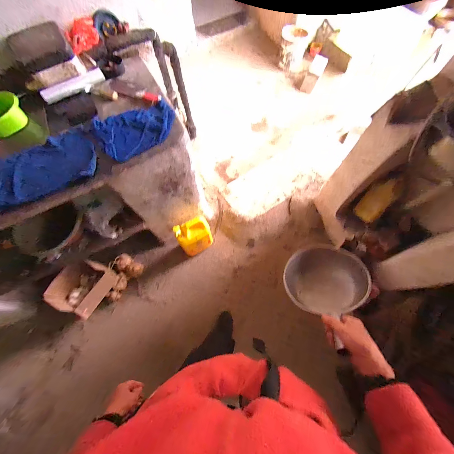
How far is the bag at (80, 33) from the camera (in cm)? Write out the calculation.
Opposite edges: (75, 19), (90, 50)
Real span ~ 13.5 cm
Span in pixels = sqrt((90 - 75)**2 + (50 - 19)**2) = 34 px
Focal length ~ 210 px
Distance = focal length * real span / span in pixels = 210 * 13.5 / 34 = 83.4 cm
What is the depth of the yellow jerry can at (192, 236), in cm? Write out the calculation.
Opposite edges: (178, 243), (210, 229)
Real span ~ 20.5 cm
Span in pixels = sqrt((210 - 178)**2 + (243 - 229)**2) = 35 px
Distance = focal length * real span / span in pixels = 210 * 20.5 / 35 = 123.0 cm
